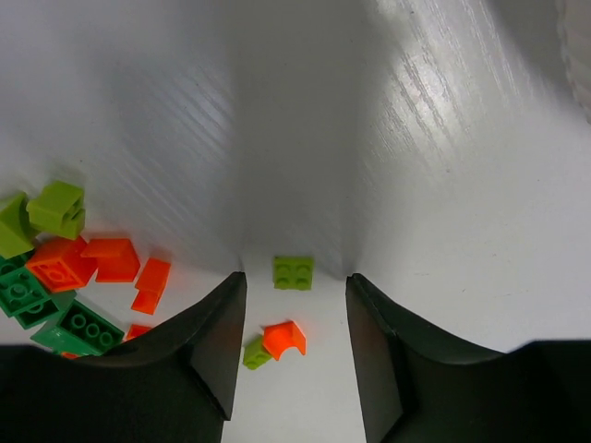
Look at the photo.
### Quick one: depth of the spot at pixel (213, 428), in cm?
8.6 cm, roughly.

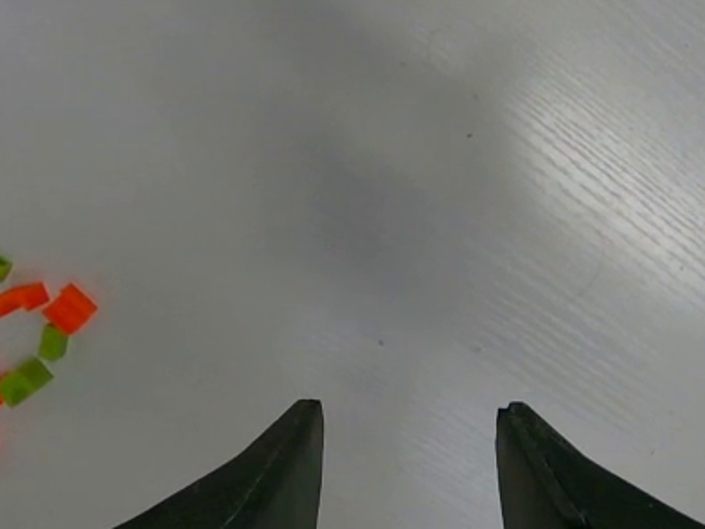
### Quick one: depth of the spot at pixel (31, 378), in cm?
32.6 cm, roughly.

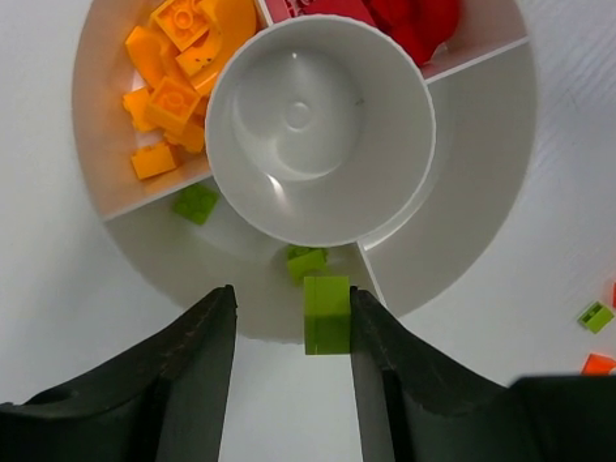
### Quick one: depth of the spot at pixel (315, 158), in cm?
22.7 cm, roughly.

